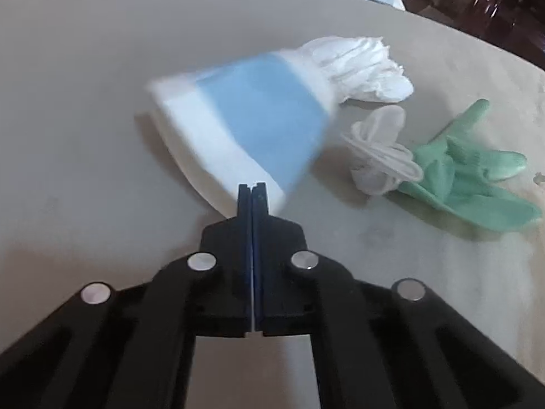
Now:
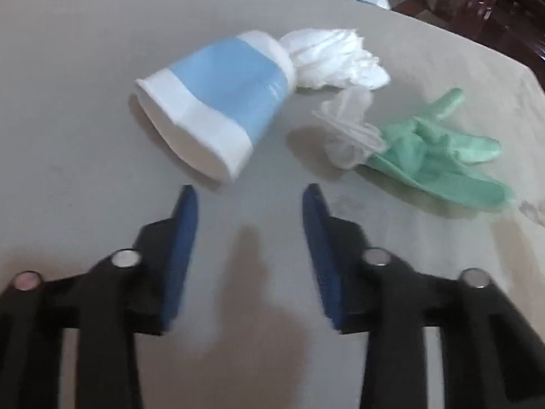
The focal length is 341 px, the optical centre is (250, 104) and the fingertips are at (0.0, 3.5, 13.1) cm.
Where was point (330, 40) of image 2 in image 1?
[356, 51]
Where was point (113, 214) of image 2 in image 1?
[117, 233]
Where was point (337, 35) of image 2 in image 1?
[363, 45]
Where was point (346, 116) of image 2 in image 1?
[377, 139]
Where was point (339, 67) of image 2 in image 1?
[365, 80]
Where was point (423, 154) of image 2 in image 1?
[453, 175]
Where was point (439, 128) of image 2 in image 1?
[469, 146]
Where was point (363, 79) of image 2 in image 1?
[388, 92]
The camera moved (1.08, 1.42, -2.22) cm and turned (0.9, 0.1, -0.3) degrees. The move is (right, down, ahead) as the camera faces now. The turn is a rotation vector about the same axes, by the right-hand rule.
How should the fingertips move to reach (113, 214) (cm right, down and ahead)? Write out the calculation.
Same point in image 1: (117, 233)
Lens distortion: too large to triangulate
Estimated depth ≈ 15.7 cm
Right of the camera ≈ -7.0 cm
Down from the camera ≈ 5.6 cm
Offset = (right, down, depth) − fingertips = (-7.0, 5.6, 15.7) − (0.0, 3.5, 13.1) = (-7.0, 2.1, 2.6) cm
If I closed now, would that point be between the fingertips? no
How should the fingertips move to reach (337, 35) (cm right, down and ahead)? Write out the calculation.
Same point in image 1: (363, 45)
Lens distortion: too large to triangulate
Estimated depth ≈ 22.7 cm
Right of the camera ≈ 6.0 cm
Down from the camera ≈ -4.8 cm
Offset = (right, down, depth) − fingertips = (6.0, -4.8, 22.7) − (0.0, 3.5, 13.1) = (6.0, -8.3, 9.6) cm
If I closed now, would that point be between the fingertips? no
